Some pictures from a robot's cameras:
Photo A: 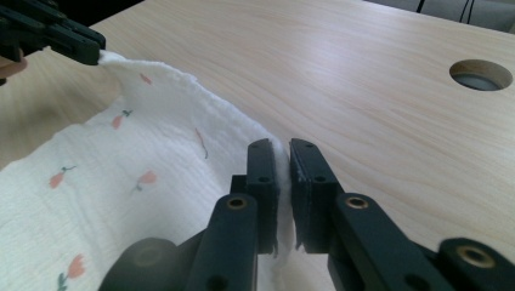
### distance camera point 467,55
27.4 cm

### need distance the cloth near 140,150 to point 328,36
26.2 cm

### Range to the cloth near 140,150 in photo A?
25.2 cm

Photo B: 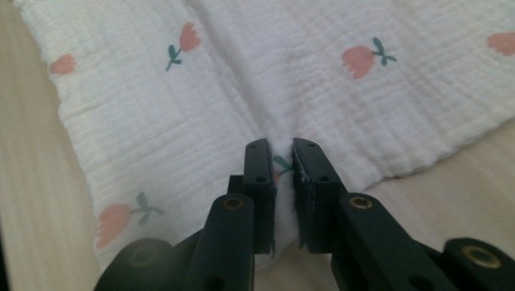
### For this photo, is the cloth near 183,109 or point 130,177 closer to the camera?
Point 130,177

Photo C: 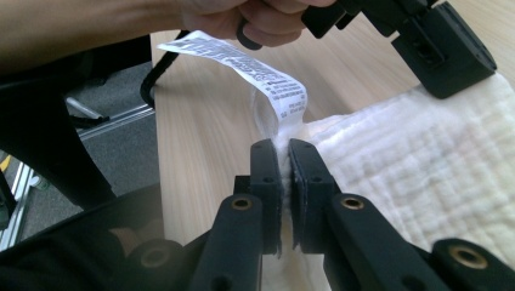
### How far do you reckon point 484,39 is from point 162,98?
31.6 cm

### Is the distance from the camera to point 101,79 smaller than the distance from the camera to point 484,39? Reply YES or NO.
NO

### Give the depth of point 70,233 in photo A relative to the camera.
20.9 cm

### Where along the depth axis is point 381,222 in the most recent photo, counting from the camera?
6.0 cm

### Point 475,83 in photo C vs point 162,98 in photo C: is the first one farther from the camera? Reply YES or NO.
NO

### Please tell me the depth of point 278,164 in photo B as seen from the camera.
10.6 cm

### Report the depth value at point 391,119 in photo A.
23.5 cm

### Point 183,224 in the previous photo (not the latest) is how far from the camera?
10.6 cm

